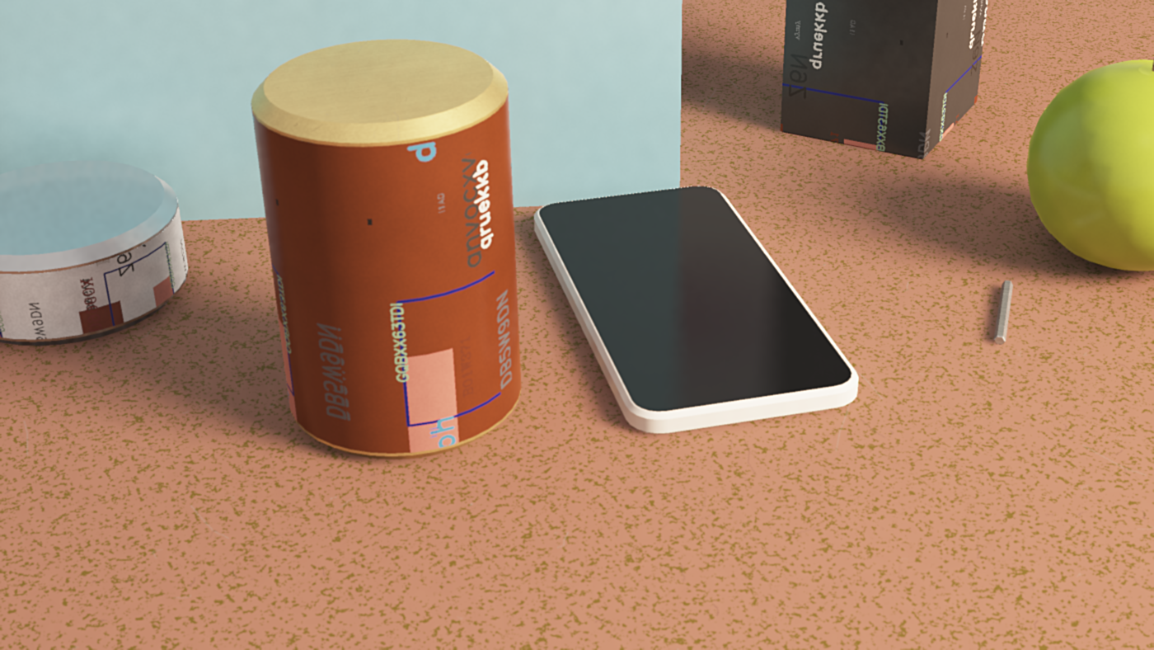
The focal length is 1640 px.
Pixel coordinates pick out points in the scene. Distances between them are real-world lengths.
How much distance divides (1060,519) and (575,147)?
9.99 inches

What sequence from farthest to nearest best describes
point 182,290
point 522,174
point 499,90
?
point 522,174 > point 182,290 > point 499,90

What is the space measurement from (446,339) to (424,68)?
80 mm

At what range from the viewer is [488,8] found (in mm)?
609

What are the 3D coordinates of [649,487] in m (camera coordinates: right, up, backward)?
(0.022, -0.048, -0.484)

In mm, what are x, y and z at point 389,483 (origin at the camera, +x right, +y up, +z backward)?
(-56, -47, -488)

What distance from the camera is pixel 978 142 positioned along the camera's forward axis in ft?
2.283

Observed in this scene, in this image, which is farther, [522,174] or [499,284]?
[522,174]

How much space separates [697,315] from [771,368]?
41 millimetres

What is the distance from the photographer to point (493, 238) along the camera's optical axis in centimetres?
47.7

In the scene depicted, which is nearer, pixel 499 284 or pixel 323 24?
pixel 499 284

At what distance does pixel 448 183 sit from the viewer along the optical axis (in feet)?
1.494

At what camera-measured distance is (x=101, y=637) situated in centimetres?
43.0

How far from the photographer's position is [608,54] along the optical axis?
0.621 m

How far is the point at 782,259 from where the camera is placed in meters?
0.607

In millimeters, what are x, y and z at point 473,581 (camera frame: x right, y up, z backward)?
(-28, -70, -447)

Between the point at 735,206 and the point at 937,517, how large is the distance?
20.9 centimetres

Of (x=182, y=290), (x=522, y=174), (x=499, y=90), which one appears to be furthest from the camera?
(x=522, y=174)

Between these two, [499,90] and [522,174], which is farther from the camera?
[522,174]

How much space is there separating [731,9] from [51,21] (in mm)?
371

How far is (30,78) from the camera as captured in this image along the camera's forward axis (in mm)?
614

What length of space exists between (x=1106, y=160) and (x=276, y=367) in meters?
0.288

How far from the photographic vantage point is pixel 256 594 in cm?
44.4
